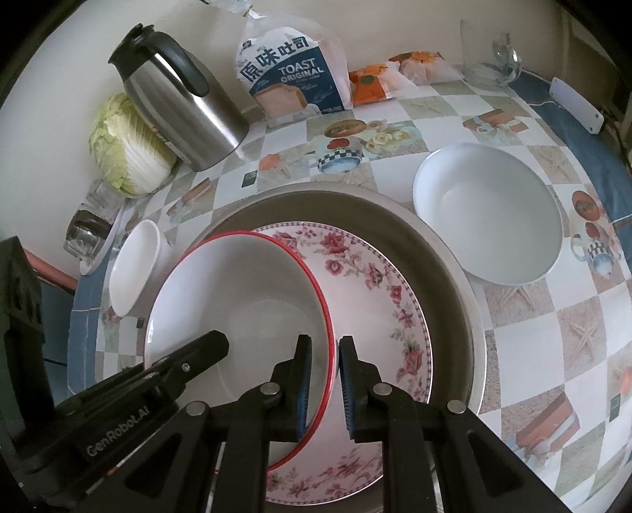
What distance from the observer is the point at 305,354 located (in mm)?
101

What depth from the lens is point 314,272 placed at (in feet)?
0.53

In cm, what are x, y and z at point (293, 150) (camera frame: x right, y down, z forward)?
(-3.3, -16.1, 27.4)

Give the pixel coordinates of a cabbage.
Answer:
(122, 150)

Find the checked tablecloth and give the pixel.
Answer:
[553,336]

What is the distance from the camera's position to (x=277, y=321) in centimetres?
14.8

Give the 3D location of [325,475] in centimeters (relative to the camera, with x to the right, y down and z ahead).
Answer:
(0.3, 11.6, 10.8)

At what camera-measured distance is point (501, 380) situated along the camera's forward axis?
0.13 m

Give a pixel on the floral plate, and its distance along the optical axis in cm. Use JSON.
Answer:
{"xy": [379, 284], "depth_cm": 13.6}

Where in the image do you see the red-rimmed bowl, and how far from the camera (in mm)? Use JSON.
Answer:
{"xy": [244, 300], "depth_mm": 153}

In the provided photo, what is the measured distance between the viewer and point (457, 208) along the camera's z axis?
0.522 ft

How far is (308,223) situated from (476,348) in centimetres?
12.0

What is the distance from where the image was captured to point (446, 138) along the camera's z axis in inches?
8.29

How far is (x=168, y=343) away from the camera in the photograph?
0.12 metres

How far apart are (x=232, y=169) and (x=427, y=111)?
276 millimetres

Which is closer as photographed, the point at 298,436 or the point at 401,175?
the point at 298,436

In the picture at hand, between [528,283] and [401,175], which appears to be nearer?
[528,283]

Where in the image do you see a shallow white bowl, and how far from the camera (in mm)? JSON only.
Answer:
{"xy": [489, 221], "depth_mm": 154}

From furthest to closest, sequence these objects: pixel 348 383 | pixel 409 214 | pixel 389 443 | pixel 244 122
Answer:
pixel 244 122 → pixel 409 214 → pixel 348 383 → pixel 389 443

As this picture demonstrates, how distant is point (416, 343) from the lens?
0.371ft

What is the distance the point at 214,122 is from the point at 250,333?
315 mm

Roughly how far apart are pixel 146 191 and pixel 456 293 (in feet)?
1.64
